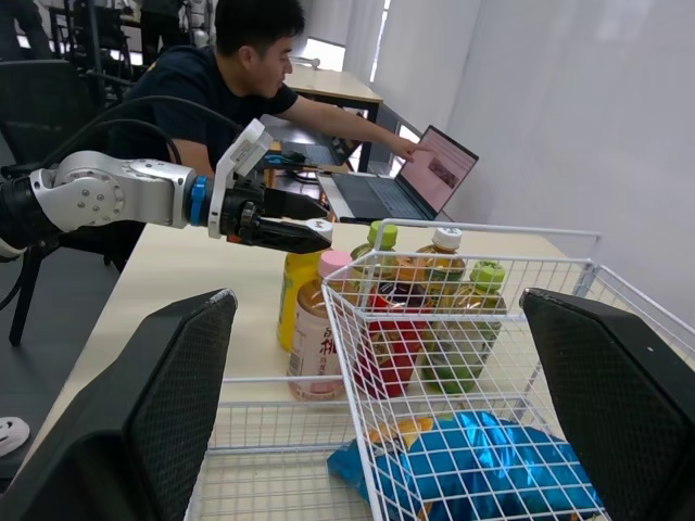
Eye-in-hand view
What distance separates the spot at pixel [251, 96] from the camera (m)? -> 0.947 m
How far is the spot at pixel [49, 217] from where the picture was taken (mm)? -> 352 mm
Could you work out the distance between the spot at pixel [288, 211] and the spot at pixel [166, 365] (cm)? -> 39.1 cm
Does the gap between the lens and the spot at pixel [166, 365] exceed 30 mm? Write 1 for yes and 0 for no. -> 1
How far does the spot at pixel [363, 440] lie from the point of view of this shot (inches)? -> 6.7 in
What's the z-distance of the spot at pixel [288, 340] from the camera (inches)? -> 18.8 in
